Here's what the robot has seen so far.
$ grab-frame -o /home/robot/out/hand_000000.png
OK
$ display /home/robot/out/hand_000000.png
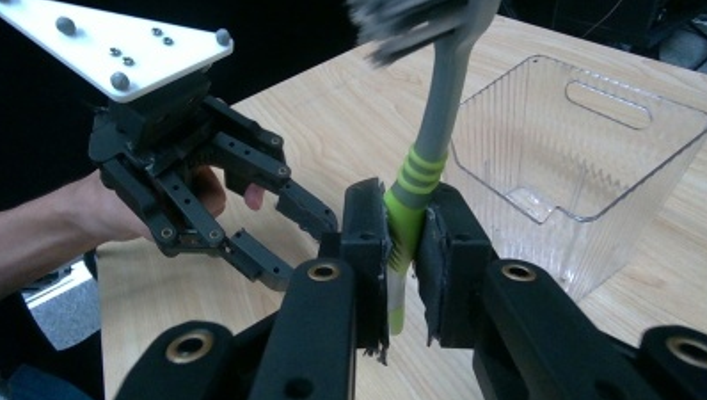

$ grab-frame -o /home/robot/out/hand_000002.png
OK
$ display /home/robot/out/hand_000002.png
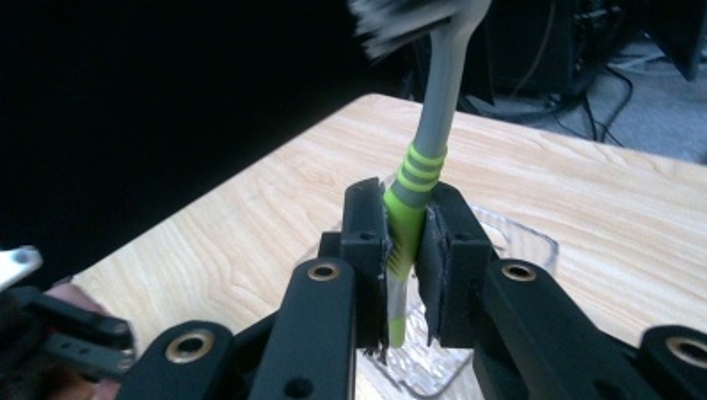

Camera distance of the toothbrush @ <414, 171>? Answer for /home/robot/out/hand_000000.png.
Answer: 8.6 centimeters
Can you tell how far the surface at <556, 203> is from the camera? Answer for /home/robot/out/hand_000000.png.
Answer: 30.4 centimeters
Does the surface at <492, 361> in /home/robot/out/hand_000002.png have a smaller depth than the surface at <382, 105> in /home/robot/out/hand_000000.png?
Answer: yes
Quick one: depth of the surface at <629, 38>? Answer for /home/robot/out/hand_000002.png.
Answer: 166.9 centimeters
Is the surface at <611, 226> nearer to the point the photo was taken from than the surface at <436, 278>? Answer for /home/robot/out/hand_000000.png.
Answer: no
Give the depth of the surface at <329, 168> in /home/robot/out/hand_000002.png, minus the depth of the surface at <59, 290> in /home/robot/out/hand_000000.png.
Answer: -64.0 centimeters
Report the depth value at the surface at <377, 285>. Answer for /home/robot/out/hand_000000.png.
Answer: 7.8 centimeters
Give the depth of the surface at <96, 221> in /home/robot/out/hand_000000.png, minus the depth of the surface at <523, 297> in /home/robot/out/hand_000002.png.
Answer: 19.8 centimeters
